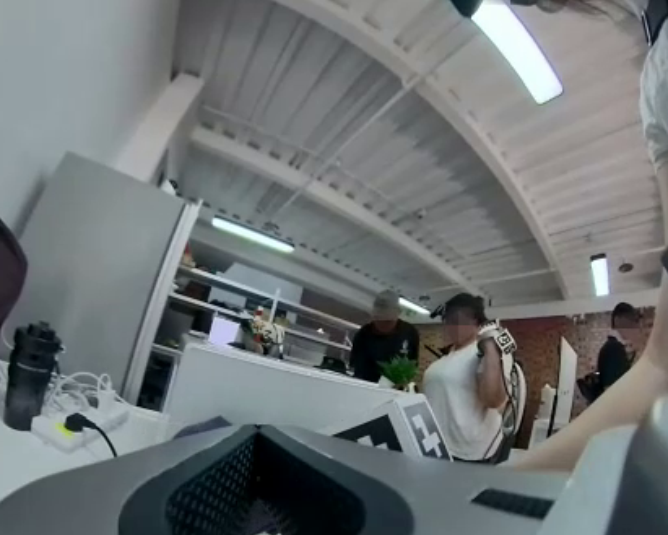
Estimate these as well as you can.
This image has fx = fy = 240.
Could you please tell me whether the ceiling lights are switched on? Yes, they are on.
Tell me by how much the spot at pixel (135, 311) is farther from the camera than the white desk partition at (265, 384). Approx. 0.34 m.
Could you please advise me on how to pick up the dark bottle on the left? Grip it firmly around the body and keep it upright in case it contains liquid.
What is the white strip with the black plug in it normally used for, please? Supplying power to electrical devices.
What's the depth of the power strip at (54, 433) in this frame? Approx. 0.17 m.
